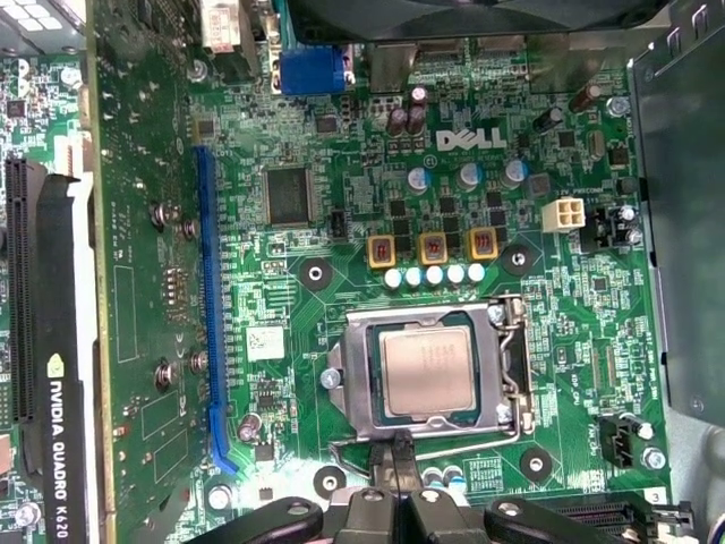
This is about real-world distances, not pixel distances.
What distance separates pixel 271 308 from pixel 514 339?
0.292 feet

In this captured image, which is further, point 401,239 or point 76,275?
point 401,239

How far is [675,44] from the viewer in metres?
0.157

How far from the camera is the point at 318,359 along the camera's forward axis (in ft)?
0.531

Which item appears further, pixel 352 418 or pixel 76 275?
pixel 352 418

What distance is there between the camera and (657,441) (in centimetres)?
16.4

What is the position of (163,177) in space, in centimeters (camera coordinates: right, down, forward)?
(-5.5, -2.8, 12.3)

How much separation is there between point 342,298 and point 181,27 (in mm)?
105

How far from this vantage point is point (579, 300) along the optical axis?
0.166 meters

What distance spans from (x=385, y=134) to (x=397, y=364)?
84 mm

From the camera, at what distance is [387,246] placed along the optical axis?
15.8 centimetres

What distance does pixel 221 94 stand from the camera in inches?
6.51

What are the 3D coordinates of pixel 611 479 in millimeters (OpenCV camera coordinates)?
(91, 74, 163)

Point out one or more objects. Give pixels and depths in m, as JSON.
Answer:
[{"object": "cpu", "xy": [427, 371], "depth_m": 0.157}]

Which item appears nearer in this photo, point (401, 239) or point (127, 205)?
point (127, 205)

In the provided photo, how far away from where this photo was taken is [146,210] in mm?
110

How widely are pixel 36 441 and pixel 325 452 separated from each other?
95mm

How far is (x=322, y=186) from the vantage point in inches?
6.49
